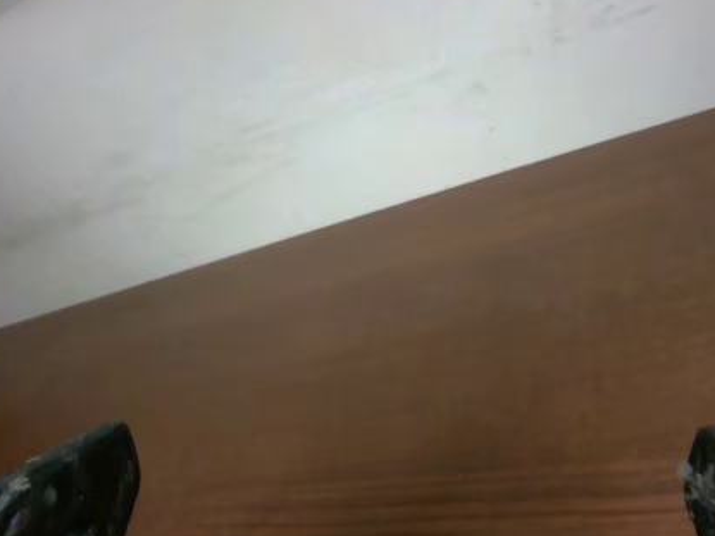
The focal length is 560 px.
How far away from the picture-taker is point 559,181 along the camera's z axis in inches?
20.85

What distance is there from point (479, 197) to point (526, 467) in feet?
1.141

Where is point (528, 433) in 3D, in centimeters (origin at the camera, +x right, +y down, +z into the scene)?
(9.6, 9.3, 30.7)

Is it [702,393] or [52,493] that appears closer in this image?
[52,493]

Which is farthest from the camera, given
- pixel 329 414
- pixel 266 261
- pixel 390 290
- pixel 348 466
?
pixel 266 261

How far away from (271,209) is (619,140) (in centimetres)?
41.4

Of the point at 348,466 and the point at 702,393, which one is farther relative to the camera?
the point at 348,466

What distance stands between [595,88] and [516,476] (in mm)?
410

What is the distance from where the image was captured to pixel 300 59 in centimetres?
59.8

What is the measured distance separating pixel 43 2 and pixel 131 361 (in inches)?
15.99

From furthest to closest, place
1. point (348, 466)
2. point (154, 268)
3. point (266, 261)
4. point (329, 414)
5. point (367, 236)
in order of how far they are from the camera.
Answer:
point (154, 268) > point (266, 261) > point (367, 236) > point (329, 414) > point (348, 466)

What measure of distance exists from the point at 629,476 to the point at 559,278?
17.7 centimetres

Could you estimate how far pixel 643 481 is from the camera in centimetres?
25.2

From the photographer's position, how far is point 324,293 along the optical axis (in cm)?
56.1

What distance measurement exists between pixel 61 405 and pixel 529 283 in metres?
0.502

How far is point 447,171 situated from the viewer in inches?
24.56

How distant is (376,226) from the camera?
638mm

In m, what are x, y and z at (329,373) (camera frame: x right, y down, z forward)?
(-0.020, 0.082, 0.445)

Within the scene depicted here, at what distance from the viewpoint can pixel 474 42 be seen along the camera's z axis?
1.777 feet

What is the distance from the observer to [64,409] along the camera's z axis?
0.609 m

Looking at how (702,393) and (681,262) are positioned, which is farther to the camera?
(681,262)

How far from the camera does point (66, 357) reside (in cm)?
73.2

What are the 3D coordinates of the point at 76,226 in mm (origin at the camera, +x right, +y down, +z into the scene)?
(-387, -58, 814)
